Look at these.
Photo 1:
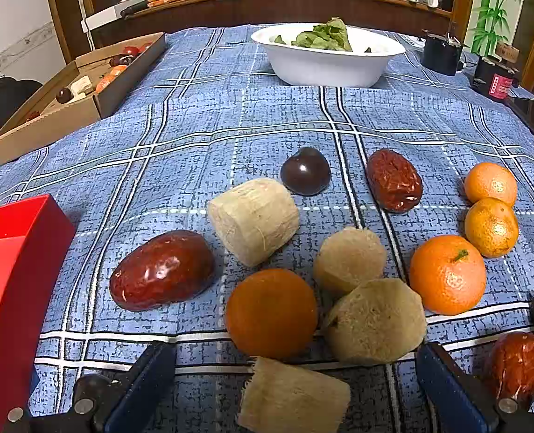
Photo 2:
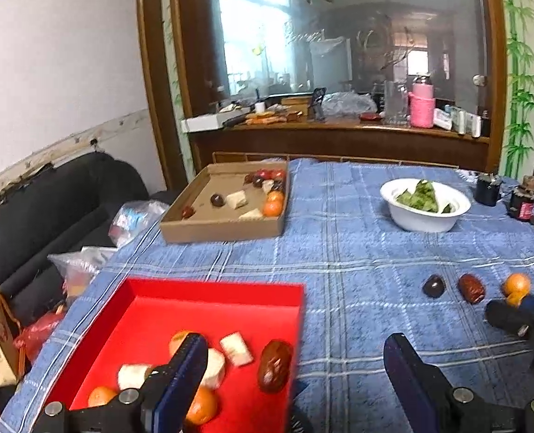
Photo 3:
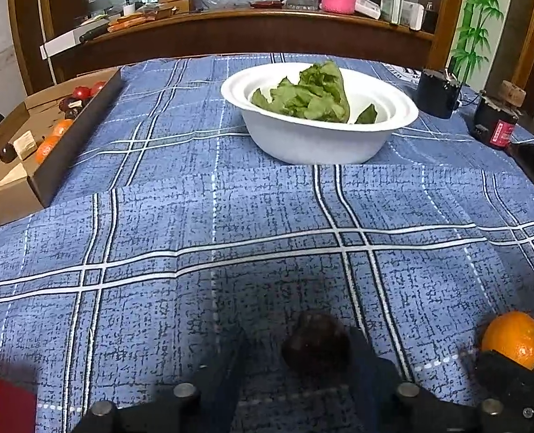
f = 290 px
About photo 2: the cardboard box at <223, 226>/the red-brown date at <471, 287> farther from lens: the cardboard box
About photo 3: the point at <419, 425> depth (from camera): 0.05 metres
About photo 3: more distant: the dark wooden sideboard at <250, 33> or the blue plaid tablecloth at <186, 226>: the dark wooden sideboard
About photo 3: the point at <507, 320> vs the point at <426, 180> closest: the point at <507, 320>
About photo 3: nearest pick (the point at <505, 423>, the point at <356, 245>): the point at <505, 423>
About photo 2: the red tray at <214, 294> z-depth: 0.32 metres
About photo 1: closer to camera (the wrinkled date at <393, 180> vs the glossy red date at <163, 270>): the glossy red date
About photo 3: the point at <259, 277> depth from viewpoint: 0.14 metres
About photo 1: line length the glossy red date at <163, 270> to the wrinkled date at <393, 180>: 0.12 metres
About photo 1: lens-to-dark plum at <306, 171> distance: 0.15 metres
